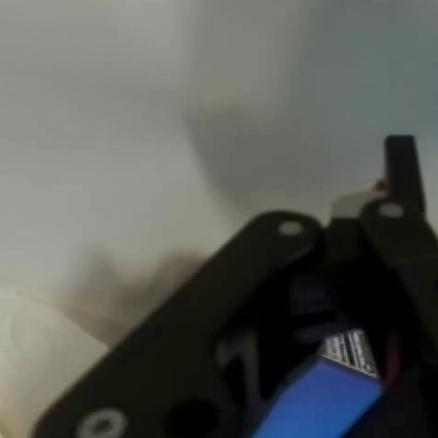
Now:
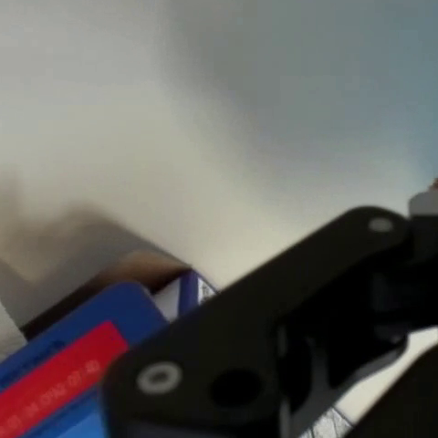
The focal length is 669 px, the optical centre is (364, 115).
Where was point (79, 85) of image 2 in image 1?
[122, 146]
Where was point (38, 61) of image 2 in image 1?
[77, 139]
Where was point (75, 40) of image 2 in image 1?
[100, 107]
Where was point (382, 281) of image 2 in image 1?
on the gripper
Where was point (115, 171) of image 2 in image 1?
[187, 212]
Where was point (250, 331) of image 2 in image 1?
on the gripper
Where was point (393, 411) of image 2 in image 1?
on the gripper
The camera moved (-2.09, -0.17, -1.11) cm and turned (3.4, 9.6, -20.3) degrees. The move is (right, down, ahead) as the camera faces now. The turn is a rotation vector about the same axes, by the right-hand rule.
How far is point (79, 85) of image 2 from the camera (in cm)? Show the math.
In image 1: (122, 146)
Lens distortion: small
With the camera's turn undone = (122, 146) rotated by (-3.4, -9.6, 20.3) degrees = (-15, 75)
Parallax in x = -15 − 79 = -94 px
Pixels from centre = -15 − 364 = -379 px
Depth = (focal length × move right − pixels from centre × move ahead) ÷ parallax = (669 × (-2.09) − (-379) × (-1.11)) ÷ (-94) = (-1398.21 − 420.69) ÷ (-94) = -1818.9 ÷ (-94) = 19.4 cm
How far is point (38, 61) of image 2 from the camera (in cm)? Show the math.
In image 1: (77, 139)
Lens distortion: small
With the camera's turn undone = (77, 139) rotated by (-3.4, -9.6, 20.3) degrees = (-61, 51)
Parallax in x = -61 − 38 = -99 px
Pixels from centre = -61 − 364 = -425 px
Depth = (focal length × move right − pixels from centre × move ahead) ÷ parallax = (669 × (-2.09) − (-425) × (-1.11)) ÷ (-99) = (-1398.21 − 471.75) ÷ (-99) = -1869.96 ÷ (-99) = 18.9 cm
